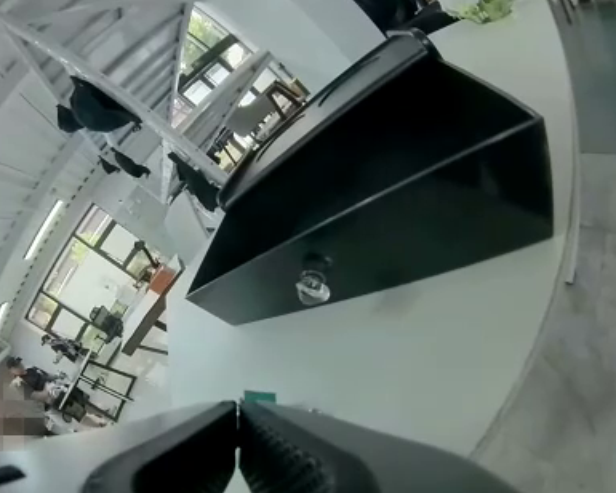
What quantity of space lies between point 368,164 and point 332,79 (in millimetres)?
675

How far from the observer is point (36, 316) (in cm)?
253.1

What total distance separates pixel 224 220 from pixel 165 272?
118.8cm

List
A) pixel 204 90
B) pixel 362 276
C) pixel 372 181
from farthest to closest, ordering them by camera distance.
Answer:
pixel 204 90, pixel 372 181, pixel 362 276

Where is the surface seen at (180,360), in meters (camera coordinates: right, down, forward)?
(-0.154, 0.142, 0.247)

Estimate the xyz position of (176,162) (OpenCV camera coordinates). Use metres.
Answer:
(-0.381, -0.270, 0.653)

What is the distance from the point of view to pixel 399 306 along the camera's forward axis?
0.410 ft

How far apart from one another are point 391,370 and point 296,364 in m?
0.06

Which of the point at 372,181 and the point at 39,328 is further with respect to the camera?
the point at 39,328

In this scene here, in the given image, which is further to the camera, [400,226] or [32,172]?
[32,172]

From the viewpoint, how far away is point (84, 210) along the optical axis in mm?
3322

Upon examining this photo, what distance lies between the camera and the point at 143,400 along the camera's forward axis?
1.78 m

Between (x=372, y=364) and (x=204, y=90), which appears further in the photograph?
(x=204, y=90)

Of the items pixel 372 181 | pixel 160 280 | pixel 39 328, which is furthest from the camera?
pixel 39 328

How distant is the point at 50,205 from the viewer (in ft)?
8.50

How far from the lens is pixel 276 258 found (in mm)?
131

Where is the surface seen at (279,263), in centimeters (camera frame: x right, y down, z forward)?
(-1.6, 0.9, 13.4)

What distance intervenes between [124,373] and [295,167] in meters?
3.48

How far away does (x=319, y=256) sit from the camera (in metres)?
0.13

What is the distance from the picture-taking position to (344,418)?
3.86 inches

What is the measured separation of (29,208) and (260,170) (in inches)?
168.97

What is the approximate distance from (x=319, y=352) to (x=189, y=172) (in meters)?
0.70

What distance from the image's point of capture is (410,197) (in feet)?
0.31
